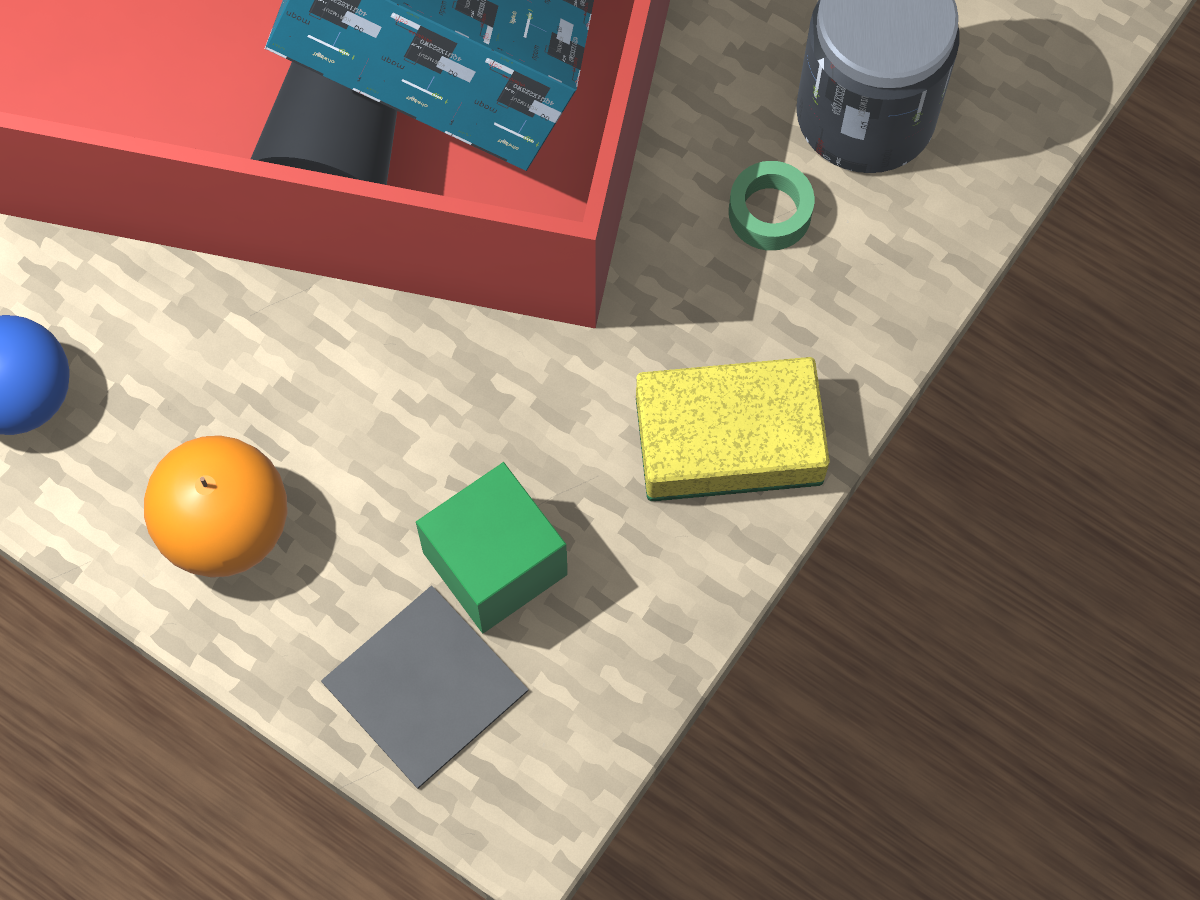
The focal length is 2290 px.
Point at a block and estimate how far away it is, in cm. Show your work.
Position in the image: (493, 547)
Edges: (456, 494), (530, 599)
Size in the image = √((530 - 456)² + (599 - 494)²) = 128 px
Physical size ≈ 7.3 cm
Depth = focal length · physical size / size in the image = 2290 · 7.3 / 128 = 130.6 cm
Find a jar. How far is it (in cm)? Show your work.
Position in the image: (875, 79)
Edges: (802, 68), (945, 92)
Size in the image = √((945 - 802)² + (92 - 68)²) = 145 px
Physical size ≈ 8.2 cm
Depth = focal length · physical size / size in the image = 2290 · 8.2 / 145 = 129.5 cm
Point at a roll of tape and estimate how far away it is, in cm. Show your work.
Position in the image: (773, 180)
Edges: (771, 161), (771, 250)
Size in the image = 250 - 161 = 89 px
Physical size ≈ 5.3 cm
Depth = focal length · physical size / size in the image = 2290 · 5.3 / 89 = 136.4 cm
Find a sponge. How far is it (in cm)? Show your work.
Position in the image: (731, 429)
Edges: (640, 437), (823, 420)
Size in the image = √((823 - 640)² + (437 - 420)²) = 184 px
Physical size ≈ 10.2 cm
Depth = focal length · physical size / size in the image = 2290 · 10.2 / 184 = 126.9 cm
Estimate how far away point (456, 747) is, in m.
1.235
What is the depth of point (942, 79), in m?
1.273
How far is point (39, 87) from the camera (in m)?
1.372
